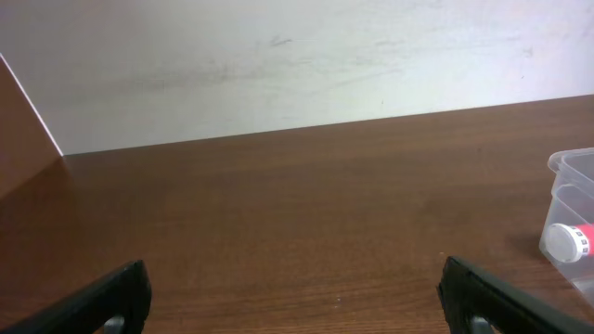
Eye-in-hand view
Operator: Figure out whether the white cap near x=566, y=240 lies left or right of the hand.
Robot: right
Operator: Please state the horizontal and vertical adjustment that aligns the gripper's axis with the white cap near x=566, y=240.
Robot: 9.2 in right, 3.9 in down
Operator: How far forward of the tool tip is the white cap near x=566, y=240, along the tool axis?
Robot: 5.3 in
